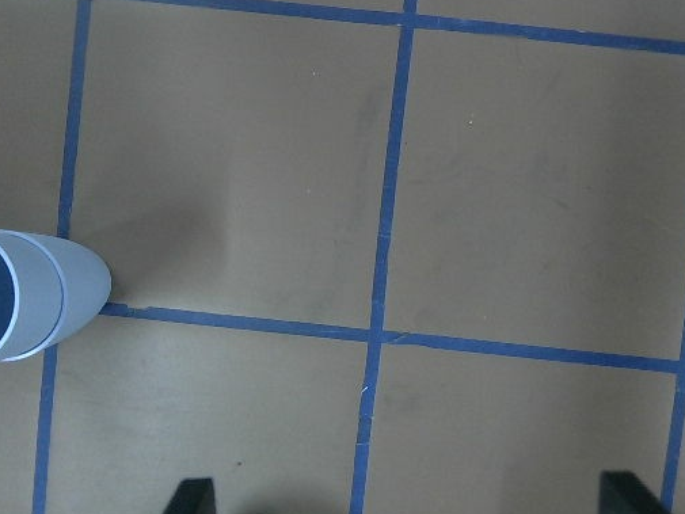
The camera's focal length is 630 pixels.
Depth estimate for the spot at <581, 464>, please. (Unit: cm)
=> 48.2
What's the as-the-crow-flies distance from the spot at <326, 370> to the spot at <631, 140>? (Unit: cm)
=> 28.9
How far does the spot at <305, 384> sit from the spot at <270, 289>? (Unit: cm)
=> 7.8
Could you estimate how far the spot at <326, 370> is from the camera? (Unit: cm)
=> 48.5
Check whether the distance from the camera to the spot at <270, 289> is below 99 cm. Return a boolean.
=> True
